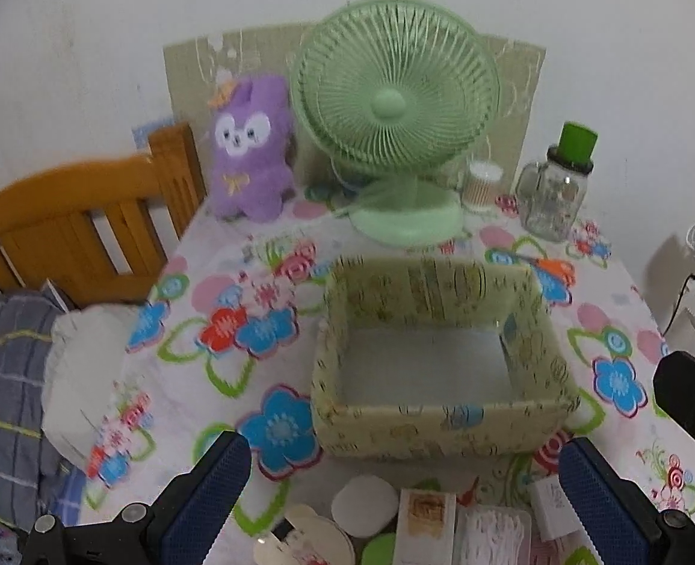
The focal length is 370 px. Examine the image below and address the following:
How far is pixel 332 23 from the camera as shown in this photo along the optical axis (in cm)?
29.9

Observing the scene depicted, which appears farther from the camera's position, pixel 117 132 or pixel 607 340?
pixel 117 132

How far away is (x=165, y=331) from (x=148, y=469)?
0.174 metres

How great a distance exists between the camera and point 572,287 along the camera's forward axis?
0.444m

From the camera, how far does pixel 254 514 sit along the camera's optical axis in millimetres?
264

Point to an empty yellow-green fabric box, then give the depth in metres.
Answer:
(440, 431), 0.239 metres

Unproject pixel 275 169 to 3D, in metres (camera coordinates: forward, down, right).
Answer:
(0.528, -0.169, -0.110)

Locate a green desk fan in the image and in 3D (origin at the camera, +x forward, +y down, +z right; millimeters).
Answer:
(398, 118), at (342, -165, 45)

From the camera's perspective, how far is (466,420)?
224 mm

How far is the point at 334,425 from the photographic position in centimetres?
23.4

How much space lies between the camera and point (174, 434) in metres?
0.319

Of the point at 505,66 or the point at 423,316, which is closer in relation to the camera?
the point at 423,316

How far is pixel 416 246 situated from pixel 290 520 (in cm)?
37.7

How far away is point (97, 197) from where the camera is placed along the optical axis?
60.8 cm

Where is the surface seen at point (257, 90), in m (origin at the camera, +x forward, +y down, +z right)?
(0.495, -0.290, -0.143)

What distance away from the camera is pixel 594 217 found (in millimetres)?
640

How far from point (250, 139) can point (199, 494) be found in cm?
50.5

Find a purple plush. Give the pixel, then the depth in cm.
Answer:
(250, 148), 50.1 cm

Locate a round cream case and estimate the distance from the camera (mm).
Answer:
(305, 560), 228 mm

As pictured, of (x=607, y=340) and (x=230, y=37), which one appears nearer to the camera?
(x=607, y=340)

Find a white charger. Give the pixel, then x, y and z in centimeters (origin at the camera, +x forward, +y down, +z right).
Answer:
[548, 506], at (22.7, 18.1, 16.0)

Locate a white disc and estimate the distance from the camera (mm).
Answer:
[365, 506], 255 mm

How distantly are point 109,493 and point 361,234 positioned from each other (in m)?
0.457
